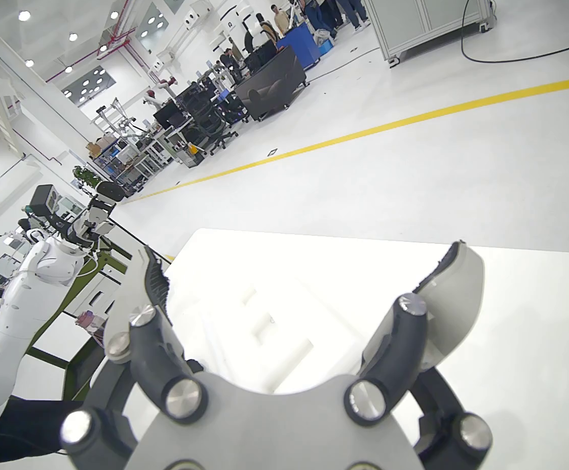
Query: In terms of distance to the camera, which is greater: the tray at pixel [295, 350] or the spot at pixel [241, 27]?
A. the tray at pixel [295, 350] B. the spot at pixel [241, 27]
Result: B. the spot at pixel [241, 27]
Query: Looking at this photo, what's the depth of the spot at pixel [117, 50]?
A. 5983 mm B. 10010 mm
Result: A. 5983 mm
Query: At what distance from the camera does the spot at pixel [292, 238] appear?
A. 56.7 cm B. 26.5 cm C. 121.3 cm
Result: A. 56.7 cm
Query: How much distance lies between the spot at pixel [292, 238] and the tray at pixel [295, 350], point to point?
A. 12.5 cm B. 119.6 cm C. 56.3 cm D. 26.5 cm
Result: D. 26.5 cm
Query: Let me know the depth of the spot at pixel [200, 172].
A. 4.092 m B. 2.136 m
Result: A. 4.092 m
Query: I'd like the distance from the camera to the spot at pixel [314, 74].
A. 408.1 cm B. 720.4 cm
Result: A. 408.1 cm
